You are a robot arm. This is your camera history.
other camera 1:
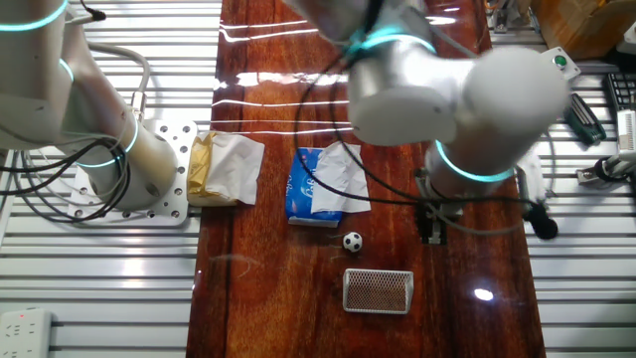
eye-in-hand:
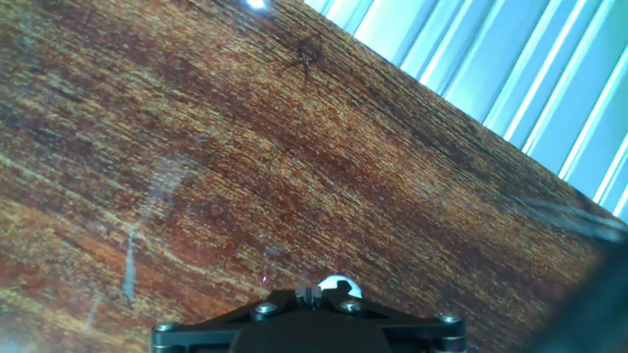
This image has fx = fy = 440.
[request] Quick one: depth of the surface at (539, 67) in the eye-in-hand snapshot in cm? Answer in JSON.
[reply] {"answer_cm": 33.5}
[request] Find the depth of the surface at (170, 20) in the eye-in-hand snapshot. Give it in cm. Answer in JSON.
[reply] {"answer_cm": 27.1}
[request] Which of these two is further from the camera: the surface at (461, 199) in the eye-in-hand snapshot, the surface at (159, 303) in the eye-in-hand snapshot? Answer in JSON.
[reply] {"answer": "surface at (461, 199) in the eye-in-hand snapshot"}
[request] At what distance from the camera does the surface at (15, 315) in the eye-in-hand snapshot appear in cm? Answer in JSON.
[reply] {"answer_cm": 26.0}
